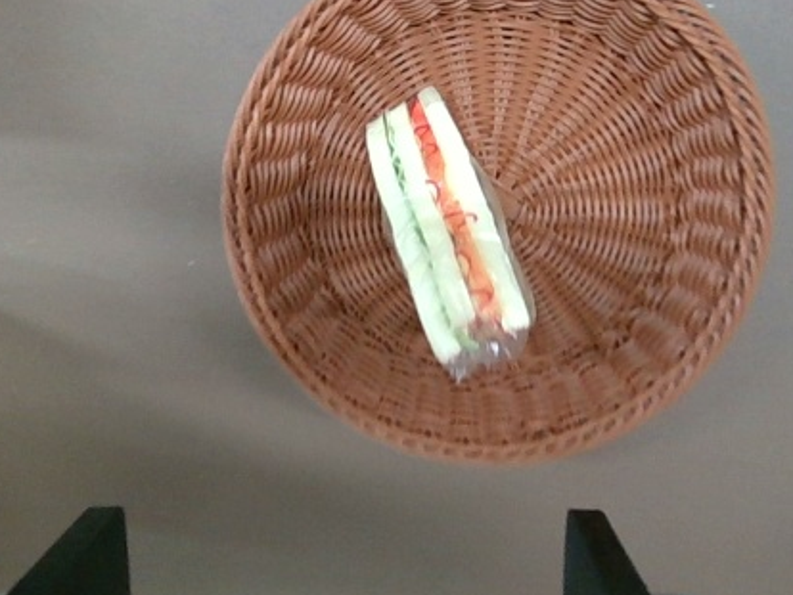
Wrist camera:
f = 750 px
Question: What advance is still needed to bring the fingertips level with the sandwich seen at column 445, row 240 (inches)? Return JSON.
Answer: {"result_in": 8.1}

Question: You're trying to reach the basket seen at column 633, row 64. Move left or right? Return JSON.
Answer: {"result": "right"}

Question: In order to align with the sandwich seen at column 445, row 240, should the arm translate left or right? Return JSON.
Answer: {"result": "right"}

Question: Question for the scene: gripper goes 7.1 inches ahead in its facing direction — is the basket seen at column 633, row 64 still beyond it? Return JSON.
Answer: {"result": true}

